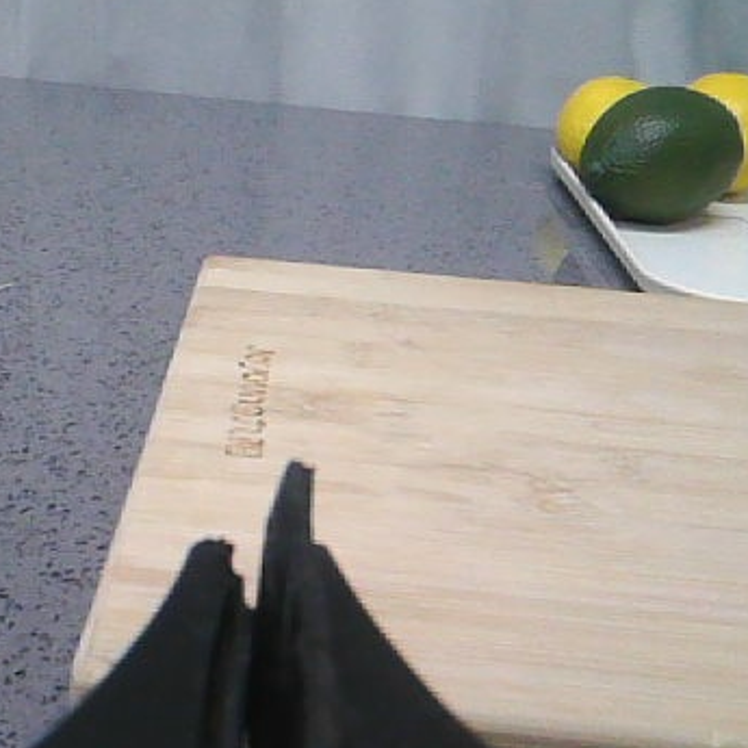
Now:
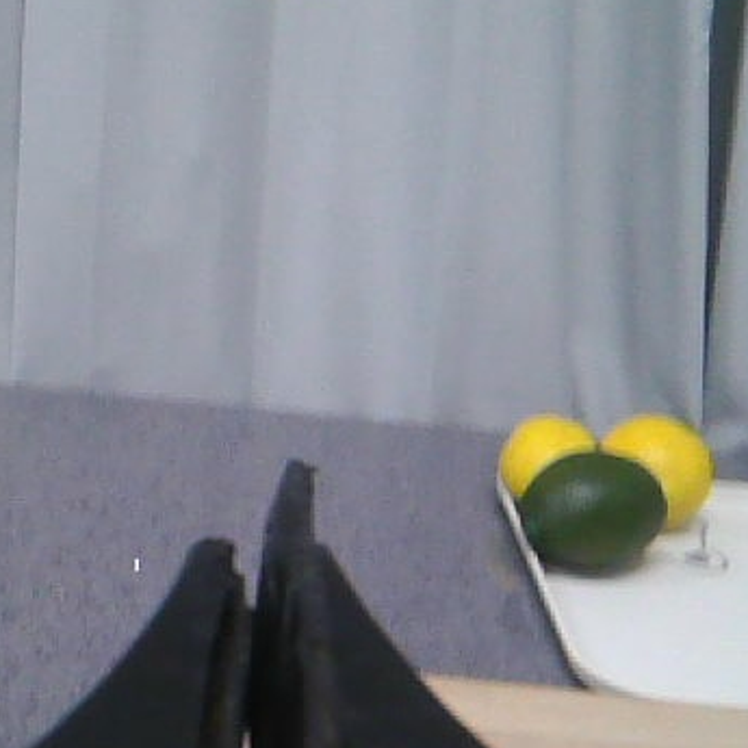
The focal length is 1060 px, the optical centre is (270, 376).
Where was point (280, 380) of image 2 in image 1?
[312, 76]
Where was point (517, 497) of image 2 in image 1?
[575, 155]
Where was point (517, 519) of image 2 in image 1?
[575, 179]
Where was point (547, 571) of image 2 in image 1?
[610, 217]
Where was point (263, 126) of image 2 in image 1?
out of view
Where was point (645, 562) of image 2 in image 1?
[713, 221]
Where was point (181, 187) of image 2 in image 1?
out of view
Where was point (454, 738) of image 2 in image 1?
on the gripper
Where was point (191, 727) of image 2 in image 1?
on the gripper
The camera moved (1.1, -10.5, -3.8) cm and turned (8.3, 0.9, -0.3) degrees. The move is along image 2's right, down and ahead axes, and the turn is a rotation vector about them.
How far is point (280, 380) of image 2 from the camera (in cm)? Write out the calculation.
Same point in image 1: (312, 76)
Lens distortion: small
Without the rotation = (312, 76) rotated by (-8.3, -0.9, 0.3) degrees = (295, 237)
Disparity in y = 237 - 380 = -143 px
Pixels from centre = 237 - 376 = -139 px
Depth = (focal length * move down - pixels from centre * move ahead) / disparity = (1060 * (-10.5) - (-139) * (-3.8)) / (-143) = (-11130 - 528.2) / (-143) = -11658.2 / (-143) = 81.5 cm
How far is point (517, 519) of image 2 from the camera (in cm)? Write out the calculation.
Same point in image 1: (575, 179)
Lens distortion: small
Without the rotation = (575, 179) rotated by (-8.3, -0.9, 0.3) degrees = (553, 337)
Disparity in y = 337 - 519 = -182 px
Pixels from centre = 337 - 376 = -39 px
Depth = (focal length * move down - pixels from centre * move ahead) / disparity = (1060 * (-10.5) - (-39) * (-3.8)) / (-182) = (-11130 - 148.2) / (-182) = -11278.2 / (-182) = 62.0 cm
